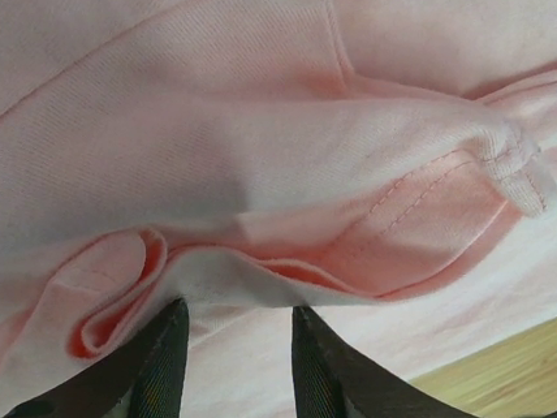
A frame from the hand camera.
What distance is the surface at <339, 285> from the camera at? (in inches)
5.7
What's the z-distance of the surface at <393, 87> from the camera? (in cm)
12.5
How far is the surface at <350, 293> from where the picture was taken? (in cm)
14.5
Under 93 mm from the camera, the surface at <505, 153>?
No.
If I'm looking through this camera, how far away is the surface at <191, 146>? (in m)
0.113
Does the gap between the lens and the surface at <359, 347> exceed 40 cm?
No.
